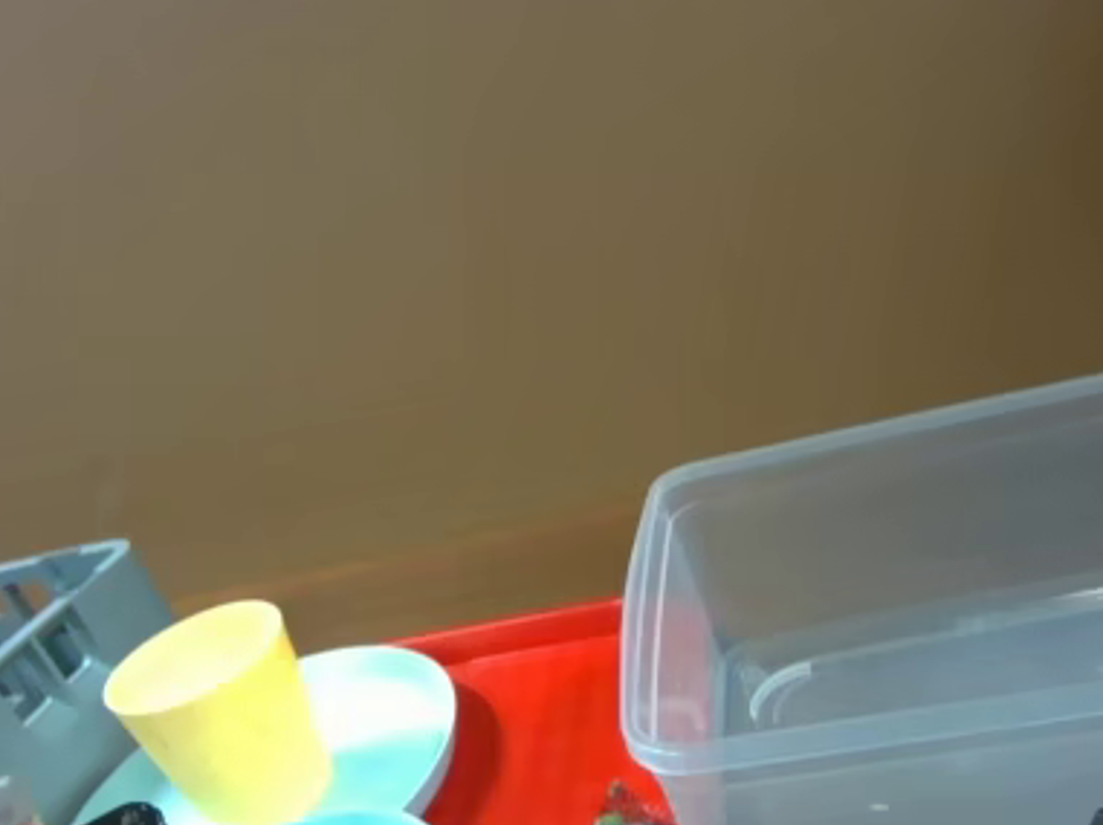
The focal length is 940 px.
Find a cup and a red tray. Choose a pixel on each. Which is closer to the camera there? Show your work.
Cup: pixel (206, 693), depth ≈ 36.1 cm
Red tray: pixel (539, 754), depth ≈ 41.5 cm
Compare the depths: 36.1 < 41.5
Closer to the camera: cup
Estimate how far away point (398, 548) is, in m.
0.67
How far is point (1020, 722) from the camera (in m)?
0.22
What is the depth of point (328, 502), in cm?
65.6
